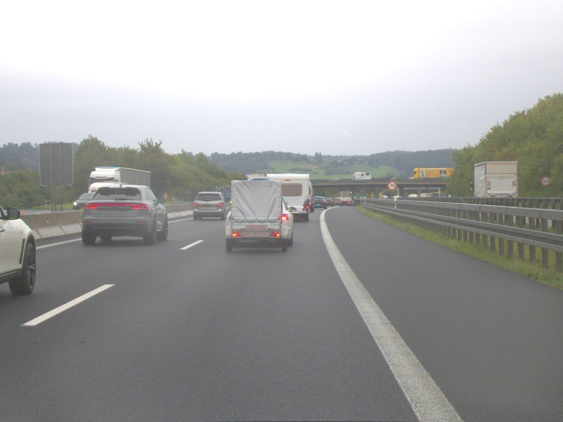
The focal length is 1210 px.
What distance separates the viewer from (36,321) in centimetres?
1410

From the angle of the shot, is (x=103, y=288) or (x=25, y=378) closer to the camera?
(x=25, y=378)

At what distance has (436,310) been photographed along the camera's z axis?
50.8ft

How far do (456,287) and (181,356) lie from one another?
8963 mm

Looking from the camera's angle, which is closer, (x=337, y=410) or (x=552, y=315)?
(x=337, y=410)

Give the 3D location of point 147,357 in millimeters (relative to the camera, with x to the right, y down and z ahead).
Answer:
(-1221, 1324, 11006)

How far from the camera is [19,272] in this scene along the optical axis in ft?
53.7

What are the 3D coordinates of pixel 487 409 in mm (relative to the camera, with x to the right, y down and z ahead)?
(1458, 1397, 8513)

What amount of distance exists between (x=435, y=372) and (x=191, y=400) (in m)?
2.40

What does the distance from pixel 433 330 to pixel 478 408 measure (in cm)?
473

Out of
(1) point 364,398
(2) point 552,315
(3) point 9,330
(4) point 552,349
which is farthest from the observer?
(2) point 552,315

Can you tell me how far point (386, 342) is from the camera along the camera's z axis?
39.9 feet

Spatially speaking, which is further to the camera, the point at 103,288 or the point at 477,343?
the point at 103,288

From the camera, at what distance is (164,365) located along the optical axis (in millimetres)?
10645

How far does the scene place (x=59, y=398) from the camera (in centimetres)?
890

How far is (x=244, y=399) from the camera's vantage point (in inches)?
349

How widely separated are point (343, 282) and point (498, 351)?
27.6 feet

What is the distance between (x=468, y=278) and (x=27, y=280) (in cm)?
803

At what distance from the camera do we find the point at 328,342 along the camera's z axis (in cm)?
1225

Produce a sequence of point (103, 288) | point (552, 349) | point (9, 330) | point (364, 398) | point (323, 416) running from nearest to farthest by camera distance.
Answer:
point (323, 416)
point (364, 398)
point (552, 349)
point (9, 330)
point (103, 288)

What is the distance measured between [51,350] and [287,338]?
2.45 metres

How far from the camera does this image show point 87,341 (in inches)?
480

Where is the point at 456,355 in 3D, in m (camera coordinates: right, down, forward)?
(1.65, 1.36, 11.36)
